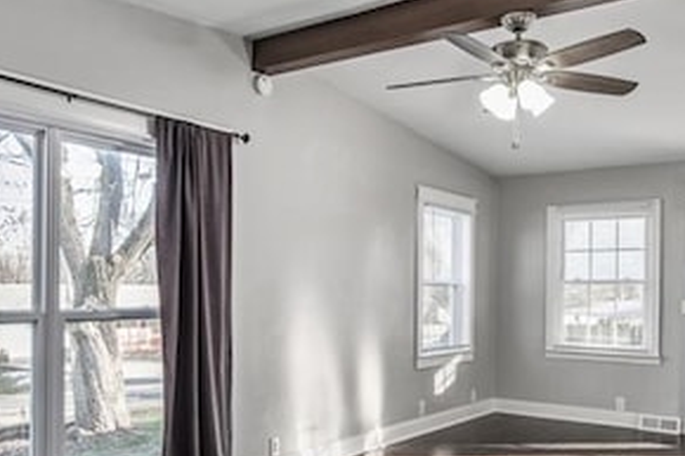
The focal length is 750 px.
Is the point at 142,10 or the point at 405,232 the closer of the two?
the point at 142,10

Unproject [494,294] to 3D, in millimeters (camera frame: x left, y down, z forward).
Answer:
(-1584, 695, 7740)

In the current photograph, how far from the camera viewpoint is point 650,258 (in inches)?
269

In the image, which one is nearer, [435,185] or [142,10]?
[142,10]

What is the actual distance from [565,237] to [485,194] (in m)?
0.90

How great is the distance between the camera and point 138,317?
4.25 metres

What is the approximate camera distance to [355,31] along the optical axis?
4306mm

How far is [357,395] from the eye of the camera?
5794 millimetres

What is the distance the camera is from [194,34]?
4.55m

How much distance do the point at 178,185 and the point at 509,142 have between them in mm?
3407

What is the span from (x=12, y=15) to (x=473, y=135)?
3.98 meters

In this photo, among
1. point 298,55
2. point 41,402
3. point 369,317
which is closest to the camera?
point 41,402

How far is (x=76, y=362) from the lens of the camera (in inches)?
156

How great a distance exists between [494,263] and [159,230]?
4.40 metres

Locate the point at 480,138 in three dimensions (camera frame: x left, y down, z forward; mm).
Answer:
(-1213, -772, 6609)

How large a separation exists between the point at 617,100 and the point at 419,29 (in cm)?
209

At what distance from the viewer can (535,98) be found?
11.7 ft

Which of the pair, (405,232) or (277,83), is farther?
(405,232)

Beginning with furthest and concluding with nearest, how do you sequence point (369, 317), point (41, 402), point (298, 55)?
point (369, 317), point (298, 55), point (41, 402)

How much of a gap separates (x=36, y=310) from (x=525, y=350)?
5122 mm

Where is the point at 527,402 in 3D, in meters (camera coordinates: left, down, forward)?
(-1.88, 1.77, 7.47)

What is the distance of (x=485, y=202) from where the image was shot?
760cm

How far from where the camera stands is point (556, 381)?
731 cm
